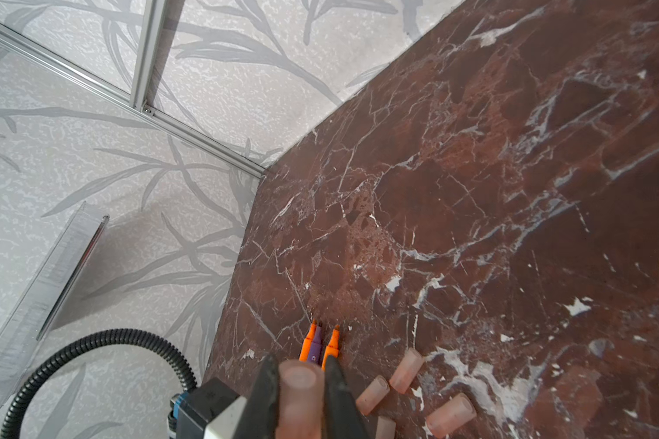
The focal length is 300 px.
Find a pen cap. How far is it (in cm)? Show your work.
Pixel: (296, 407)
Edges: (279, 409), (323, 411)
Apparent size = sqrt((323 - 279)^2 + (411 - 409)^2) = 44 px
Actual size: about 1.0 cm
Distance = focal length * actual size / apparent size = 300 * 1.0 / 44 = 6.8 cm
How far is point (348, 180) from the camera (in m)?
0.489
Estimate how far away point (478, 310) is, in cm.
24.5
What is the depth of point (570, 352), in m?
0.189
